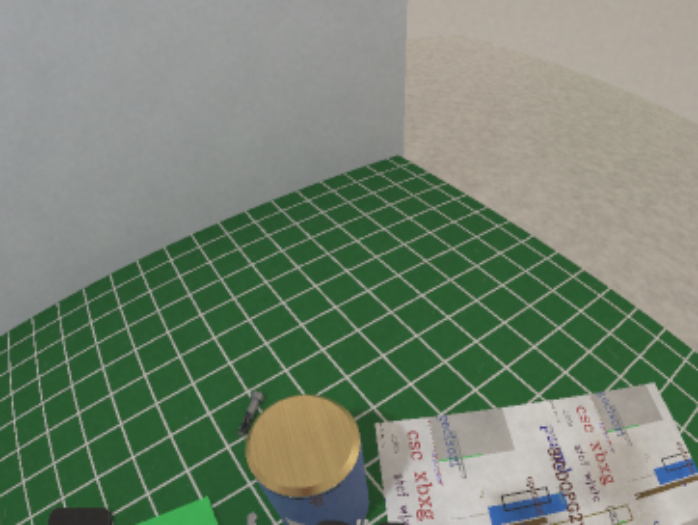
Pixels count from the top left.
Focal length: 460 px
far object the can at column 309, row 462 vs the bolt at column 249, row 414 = the bolt
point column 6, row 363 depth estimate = 485 millimeters
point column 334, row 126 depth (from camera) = 700 millimeters
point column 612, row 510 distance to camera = 299 millimeters
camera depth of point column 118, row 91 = 491 millimeters
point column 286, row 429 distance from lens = 275 millimeters
